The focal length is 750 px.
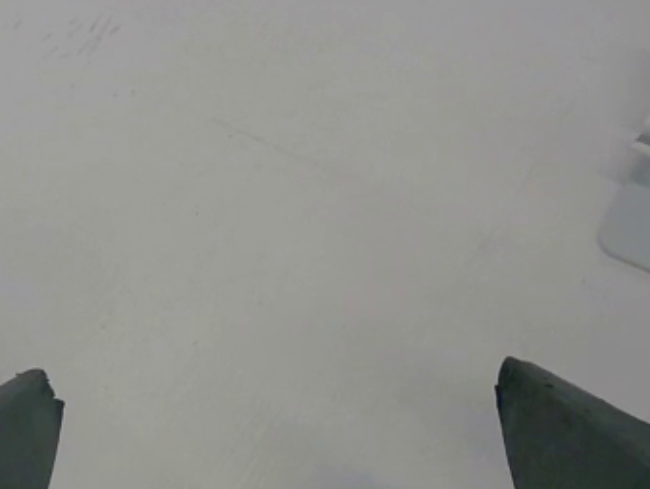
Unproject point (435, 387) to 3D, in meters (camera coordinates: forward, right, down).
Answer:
(0.351, 0.051, 0.067)

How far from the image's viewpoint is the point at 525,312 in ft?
1.17

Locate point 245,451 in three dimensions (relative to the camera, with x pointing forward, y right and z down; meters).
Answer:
(0.360, -0.039, 0.101)

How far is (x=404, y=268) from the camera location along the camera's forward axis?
15.05 inches

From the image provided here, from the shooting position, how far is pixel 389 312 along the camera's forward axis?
0.37 metres

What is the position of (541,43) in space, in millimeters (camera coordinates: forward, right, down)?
(422, 117, -109)

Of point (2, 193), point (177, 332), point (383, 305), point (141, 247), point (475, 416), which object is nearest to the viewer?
point (475, 416)

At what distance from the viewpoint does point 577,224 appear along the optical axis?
368mm

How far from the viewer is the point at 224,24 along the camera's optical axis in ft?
1.63

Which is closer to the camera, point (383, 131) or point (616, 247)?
point (616, 247)

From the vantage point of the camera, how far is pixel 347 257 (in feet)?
1.29

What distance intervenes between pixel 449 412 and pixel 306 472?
7.2 centimetres

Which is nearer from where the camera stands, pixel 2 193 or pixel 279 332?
pixel 279 332

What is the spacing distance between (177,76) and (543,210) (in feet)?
0.81

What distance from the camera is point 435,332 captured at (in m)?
0.36

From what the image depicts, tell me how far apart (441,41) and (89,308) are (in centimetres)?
25.3

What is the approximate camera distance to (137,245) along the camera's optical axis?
17.13 inches

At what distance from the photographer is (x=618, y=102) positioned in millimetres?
393

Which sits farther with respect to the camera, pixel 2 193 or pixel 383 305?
pixel 2 193

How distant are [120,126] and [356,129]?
0.16 metres

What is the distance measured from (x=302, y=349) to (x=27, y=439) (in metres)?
0.25

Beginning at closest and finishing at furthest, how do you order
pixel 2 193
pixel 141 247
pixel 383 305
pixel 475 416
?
1. pixel 475 416
2. pixel 383 305
3. pixel 141 247
4. pixel 2 193

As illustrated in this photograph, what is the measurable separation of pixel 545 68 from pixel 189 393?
0.839ft
